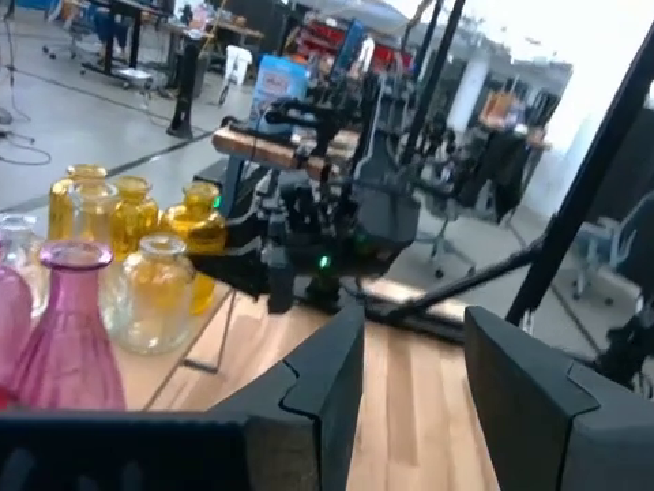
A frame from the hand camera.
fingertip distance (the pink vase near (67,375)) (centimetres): 24
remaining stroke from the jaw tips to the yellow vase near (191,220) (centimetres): 31
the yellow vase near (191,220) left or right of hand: left
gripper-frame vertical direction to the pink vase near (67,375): down
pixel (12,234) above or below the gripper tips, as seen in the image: above
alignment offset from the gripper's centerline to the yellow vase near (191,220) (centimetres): left by 19, then down by 6
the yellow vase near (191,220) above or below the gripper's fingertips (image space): above
